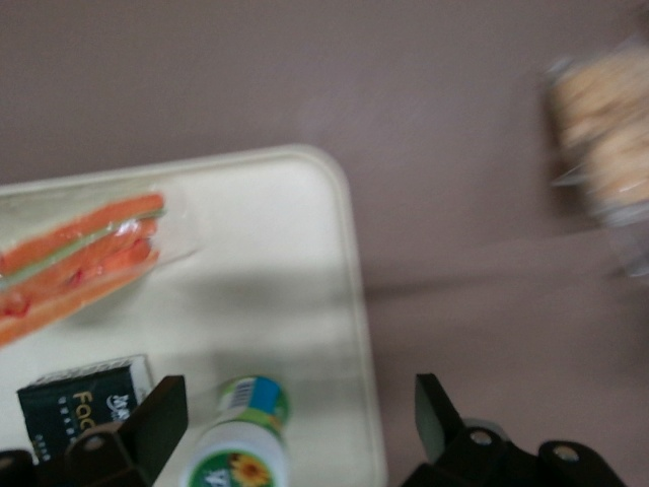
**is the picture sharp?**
no, it's rather soft and blurry, especially over at the right edge.

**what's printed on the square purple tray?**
the tray is actually cream or off-white with rounded corners, and no print is visible on it.

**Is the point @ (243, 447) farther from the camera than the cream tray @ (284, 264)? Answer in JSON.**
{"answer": false}

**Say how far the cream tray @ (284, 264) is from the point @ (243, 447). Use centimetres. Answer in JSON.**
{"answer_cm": 11.5}

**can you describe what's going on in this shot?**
a gripper's two black fingers reach in from the bottom over a dull brownish surface. on the left there's a pale tray with a clear-wrapped orange item that looks like a sandwich, a small dark box and a container with a flower on its label. another clear-wrapped package with tan contents sits off to the right.

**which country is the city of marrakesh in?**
marrakesh is in morocco.

